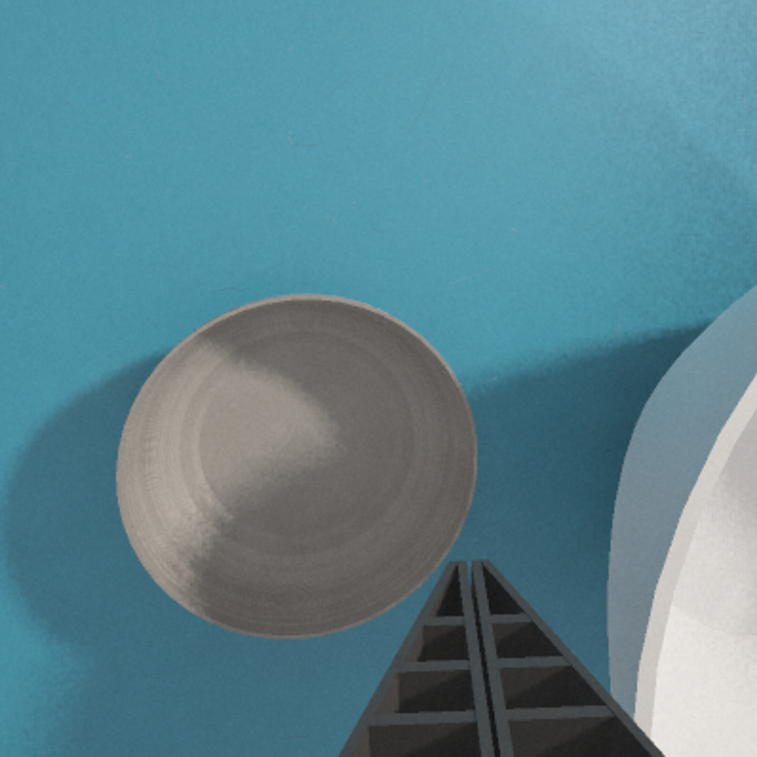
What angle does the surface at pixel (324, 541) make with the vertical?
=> Roughly 62°
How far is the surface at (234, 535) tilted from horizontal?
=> Roughly 30°
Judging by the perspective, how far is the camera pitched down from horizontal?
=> Roughly 73°
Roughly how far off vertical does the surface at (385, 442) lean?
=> Roughly 89°
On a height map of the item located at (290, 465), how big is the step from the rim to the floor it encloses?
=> Roughly 3 centimetres
